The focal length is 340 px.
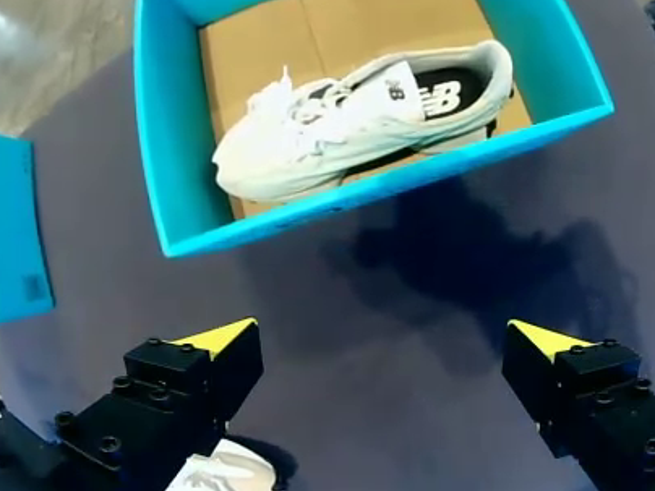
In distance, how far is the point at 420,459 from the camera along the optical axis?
1.218ft

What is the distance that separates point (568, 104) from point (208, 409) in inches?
13.35

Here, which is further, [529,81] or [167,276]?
[167,276]

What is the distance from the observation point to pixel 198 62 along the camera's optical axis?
0.358 m

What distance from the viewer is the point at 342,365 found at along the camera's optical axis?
1.227 feet

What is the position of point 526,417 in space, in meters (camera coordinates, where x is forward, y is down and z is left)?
(0.346, 0.233, -0.241)

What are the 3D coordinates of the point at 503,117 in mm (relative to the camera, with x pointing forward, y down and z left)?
(320, -139, -191)

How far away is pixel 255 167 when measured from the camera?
0.295 metres

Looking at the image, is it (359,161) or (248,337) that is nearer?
(248,337)

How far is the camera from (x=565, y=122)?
0.624 feet

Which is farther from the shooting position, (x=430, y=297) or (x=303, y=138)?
(x=430, y=297)

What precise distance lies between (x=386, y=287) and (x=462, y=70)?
0.235 metres

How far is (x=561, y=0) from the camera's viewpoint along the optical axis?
179 millimetres

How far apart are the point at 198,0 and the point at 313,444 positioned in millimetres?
563

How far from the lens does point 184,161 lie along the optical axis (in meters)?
0.295

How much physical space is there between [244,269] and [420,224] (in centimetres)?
20.2

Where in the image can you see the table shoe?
(221, 483)

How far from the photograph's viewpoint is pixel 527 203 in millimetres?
327
